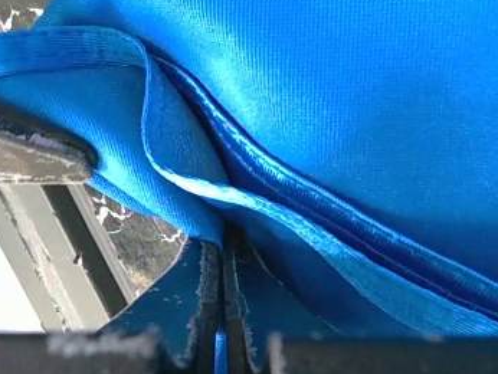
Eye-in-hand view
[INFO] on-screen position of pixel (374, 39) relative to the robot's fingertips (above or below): above
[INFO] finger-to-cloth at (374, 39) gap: 0.076 metres
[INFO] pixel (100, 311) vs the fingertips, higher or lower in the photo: lower
